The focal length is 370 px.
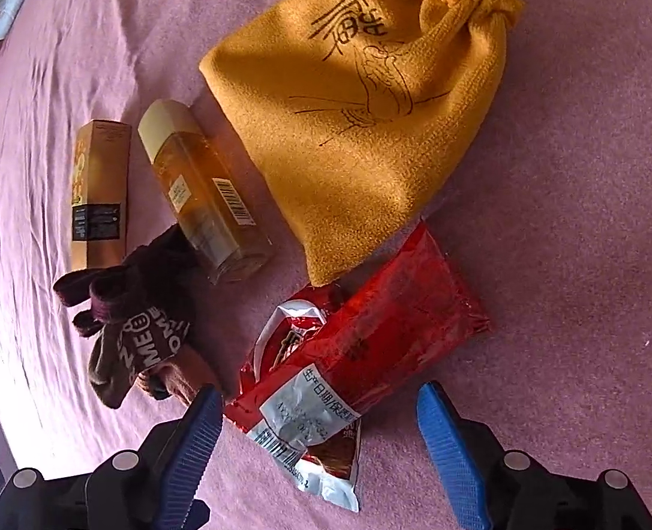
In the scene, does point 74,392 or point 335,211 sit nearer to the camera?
point 335,211

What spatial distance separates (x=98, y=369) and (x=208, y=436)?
89mm

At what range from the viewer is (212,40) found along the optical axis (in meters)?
0.194

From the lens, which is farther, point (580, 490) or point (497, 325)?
point (497, 325)

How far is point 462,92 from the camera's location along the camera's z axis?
0.103 m

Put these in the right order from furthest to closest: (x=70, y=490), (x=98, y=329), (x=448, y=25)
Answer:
1. (x=98, y=329)
2. (x=448, y=25)
3. (x=70, y=490)

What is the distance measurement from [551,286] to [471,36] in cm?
9.2

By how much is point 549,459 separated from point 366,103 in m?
0.157

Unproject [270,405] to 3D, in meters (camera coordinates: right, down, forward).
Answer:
(-0.020, 0.050, 0.123)

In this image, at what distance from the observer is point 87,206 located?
22.1 cm

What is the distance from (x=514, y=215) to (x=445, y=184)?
1.17 inches

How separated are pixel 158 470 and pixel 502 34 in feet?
0.526

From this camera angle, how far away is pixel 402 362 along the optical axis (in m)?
0.119

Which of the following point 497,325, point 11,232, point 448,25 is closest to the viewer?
point 448,25

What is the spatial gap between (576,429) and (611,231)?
0.078 metres

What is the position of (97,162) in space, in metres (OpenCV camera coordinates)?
(-0.164, -0.077, 0.222)

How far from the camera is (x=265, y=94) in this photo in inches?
5.35

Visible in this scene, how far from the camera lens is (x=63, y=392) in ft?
1.233

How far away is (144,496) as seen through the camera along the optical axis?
0.201 feet

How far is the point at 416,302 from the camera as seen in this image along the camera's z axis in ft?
0.398

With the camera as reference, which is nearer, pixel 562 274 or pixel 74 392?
pixel 562 274

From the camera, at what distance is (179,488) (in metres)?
0.072

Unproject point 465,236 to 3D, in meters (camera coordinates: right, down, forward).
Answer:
(0.054, -0.012, 0.134)
